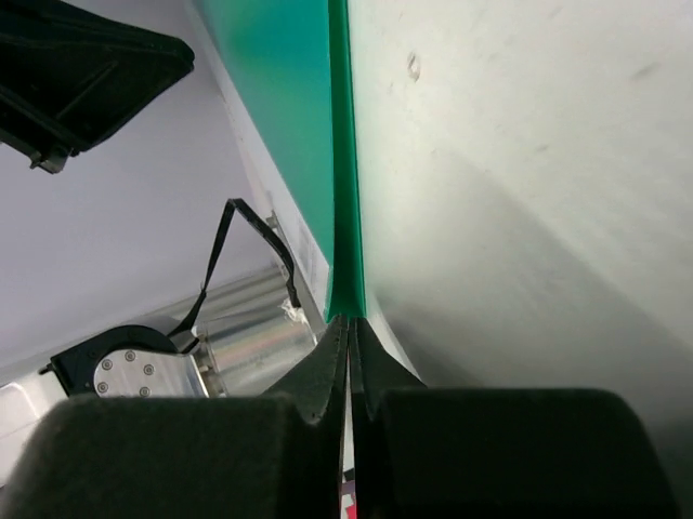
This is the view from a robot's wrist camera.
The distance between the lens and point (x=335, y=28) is 9.7 cm.
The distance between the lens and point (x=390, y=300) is 13.9 cm.
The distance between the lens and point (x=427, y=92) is 7.2 cm.
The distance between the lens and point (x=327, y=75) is 11.0 cm.
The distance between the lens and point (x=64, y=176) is 45.0 cm.
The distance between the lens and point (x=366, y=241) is 14.4 cm.
